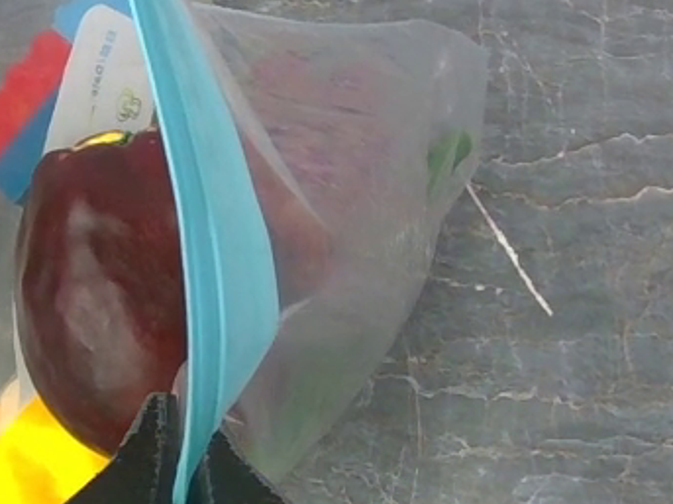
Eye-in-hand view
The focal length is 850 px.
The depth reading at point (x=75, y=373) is 0.183 meters.
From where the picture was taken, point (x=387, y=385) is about 0.339 meters away.
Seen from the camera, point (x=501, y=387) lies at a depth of 0.337 meters.
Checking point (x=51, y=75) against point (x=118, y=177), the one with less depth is point (x=118, y=177).
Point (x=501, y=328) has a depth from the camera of 0.341 meters.
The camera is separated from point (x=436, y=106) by 0.347 meters.
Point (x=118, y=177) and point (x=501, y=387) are 0.196 meters apart.
